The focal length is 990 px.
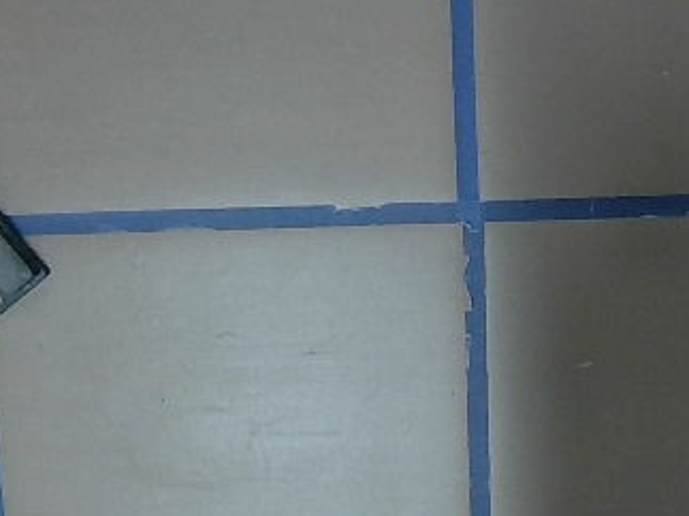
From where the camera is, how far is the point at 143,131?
47.5 centimetres

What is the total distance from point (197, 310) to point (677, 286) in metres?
0.23

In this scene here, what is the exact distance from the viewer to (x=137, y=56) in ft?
1.54

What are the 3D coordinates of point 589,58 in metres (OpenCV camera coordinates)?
(0.110, -0.090, 0.441)

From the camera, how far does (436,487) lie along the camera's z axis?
18.66 inches

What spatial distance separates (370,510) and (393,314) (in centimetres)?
9.9

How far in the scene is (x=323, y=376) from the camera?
0.48 metres

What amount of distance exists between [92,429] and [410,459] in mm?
156

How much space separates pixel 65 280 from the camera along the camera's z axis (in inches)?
19.23

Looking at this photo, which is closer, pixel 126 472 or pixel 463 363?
pixel 463 363

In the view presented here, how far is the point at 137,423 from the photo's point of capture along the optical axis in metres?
0.49

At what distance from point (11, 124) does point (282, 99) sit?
0.13 metres

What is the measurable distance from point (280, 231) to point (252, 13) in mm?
99

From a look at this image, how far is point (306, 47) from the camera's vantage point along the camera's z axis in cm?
45.9

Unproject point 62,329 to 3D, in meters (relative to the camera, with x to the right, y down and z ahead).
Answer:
(-0.134, 0.035, 0.492)

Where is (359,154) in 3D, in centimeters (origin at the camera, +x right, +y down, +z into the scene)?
(0.7, -4.7, 46.1)

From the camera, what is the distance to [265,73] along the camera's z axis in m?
0.46

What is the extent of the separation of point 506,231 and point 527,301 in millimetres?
35

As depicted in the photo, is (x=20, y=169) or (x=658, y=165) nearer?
(x=658, y=165)

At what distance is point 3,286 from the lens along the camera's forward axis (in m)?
0.48

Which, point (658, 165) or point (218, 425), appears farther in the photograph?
point (218, 425)
